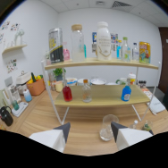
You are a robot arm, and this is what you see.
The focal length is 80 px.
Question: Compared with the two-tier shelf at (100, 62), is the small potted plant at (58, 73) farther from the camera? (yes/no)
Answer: Yes.

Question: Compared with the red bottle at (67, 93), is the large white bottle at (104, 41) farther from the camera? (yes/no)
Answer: No.

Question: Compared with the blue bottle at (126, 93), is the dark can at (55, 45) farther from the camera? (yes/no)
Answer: No.

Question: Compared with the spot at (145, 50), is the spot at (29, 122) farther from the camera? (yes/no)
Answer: Yes.

